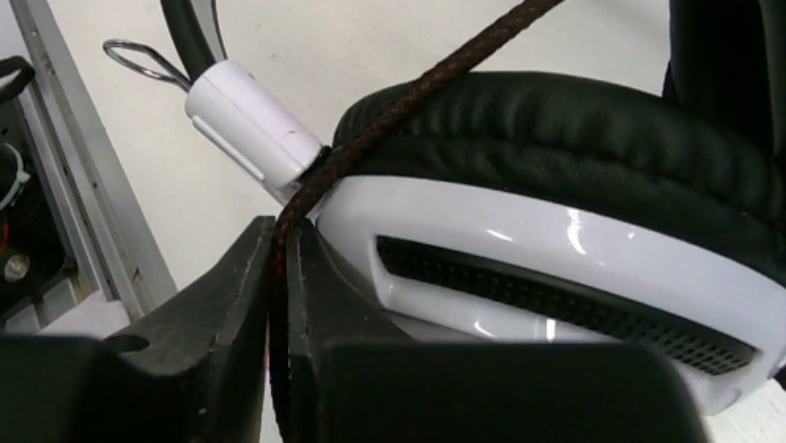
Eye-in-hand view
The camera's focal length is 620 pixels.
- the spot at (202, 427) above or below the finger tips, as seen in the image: below
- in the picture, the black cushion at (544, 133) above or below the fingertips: above
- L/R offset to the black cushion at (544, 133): right by 4.6 centimeters
